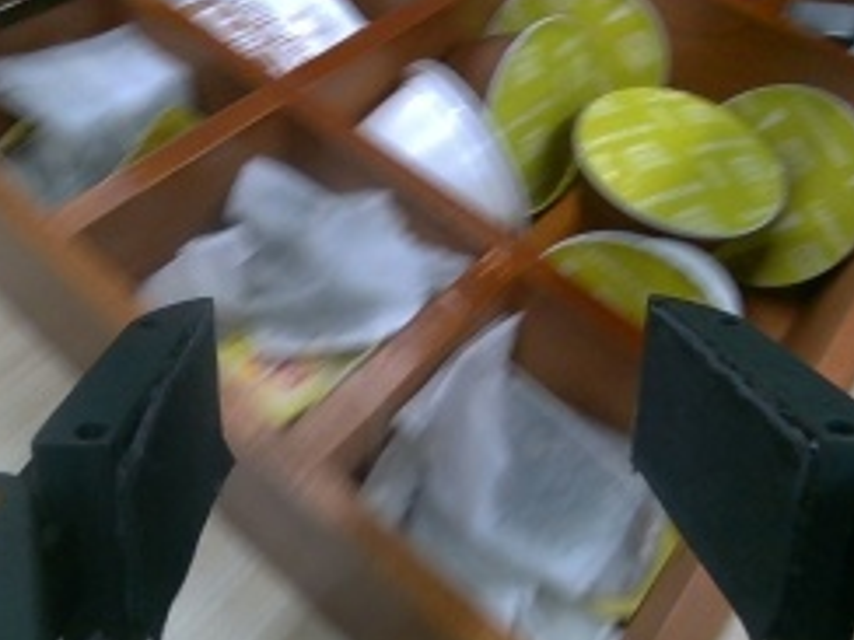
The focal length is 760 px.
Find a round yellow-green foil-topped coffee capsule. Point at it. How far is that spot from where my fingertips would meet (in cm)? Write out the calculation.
Where the fingertips would meet: pixel (422, 355), depth ≈ 11.4 cm
Round yellow-green foil-topped coffee capsule: pixel (680, 166), depth ≈ 19.1 cm
Forward = object depth - fingertip depth = 19.1 - 11.4 = 7.7 cm
Right of the fingertips ≈ 7.2 cm
Down from the fingertips ≈ -4.2 cm
Distance = √(forward² + right² + down²) = √(7.7² + 7.2² + (-4.2)²) = 11.3 cm
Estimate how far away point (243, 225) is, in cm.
16.0
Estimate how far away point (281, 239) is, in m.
0.152
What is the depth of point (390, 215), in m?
0.158
